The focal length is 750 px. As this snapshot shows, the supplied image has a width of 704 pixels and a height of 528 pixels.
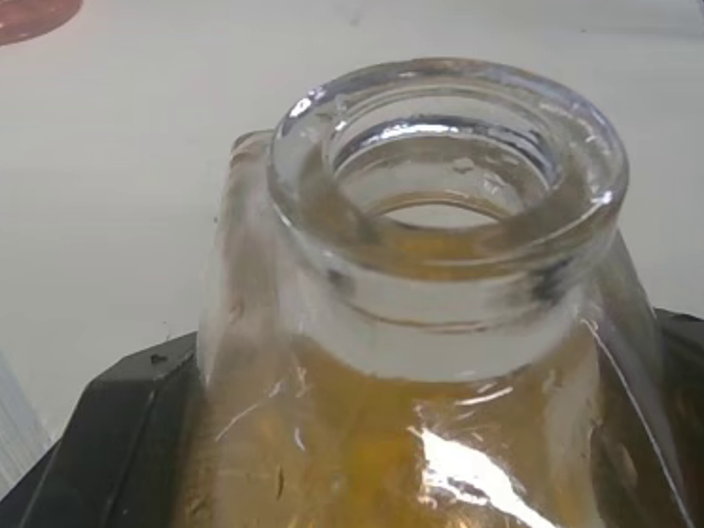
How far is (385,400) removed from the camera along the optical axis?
7.3 centimetres

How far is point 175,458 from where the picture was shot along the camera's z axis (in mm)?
73

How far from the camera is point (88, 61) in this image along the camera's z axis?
0.282 m

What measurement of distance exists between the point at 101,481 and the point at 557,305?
0.047 meters

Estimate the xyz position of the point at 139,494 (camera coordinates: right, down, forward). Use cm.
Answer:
(-1.9, 2.0, 6.6)

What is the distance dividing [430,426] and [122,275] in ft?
0.484

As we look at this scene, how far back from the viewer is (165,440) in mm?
73

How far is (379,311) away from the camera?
7.5 centimetres

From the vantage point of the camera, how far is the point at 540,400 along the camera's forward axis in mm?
73

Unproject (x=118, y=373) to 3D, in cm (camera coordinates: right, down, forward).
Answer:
(-2.6, 1.2, 8.4)

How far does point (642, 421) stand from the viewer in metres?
0.074

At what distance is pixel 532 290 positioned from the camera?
0.076m

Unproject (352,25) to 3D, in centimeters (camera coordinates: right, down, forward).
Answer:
(0.0, -9.3, 29.4)

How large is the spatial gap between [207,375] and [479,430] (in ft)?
0.100

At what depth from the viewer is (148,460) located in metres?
0.069

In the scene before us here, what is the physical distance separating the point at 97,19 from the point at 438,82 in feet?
0.846

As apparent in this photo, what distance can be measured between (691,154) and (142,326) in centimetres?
17.0

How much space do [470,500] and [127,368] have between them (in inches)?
1.62
